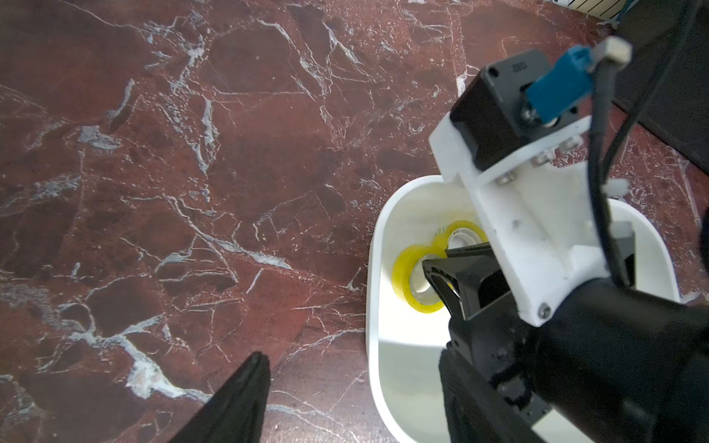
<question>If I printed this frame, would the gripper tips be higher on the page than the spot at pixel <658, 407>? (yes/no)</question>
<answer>Yes</answer>
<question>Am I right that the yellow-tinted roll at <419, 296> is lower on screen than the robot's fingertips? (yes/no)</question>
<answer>No</answer>
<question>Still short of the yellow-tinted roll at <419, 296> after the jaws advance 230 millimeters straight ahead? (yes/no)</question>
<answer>No</answer>
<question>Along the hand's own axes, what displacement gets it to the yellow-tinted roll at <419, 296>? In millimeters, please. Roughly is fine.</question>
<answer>Right 55 millimeters; down 57 millimeters; forward 95 millimeters</answer>
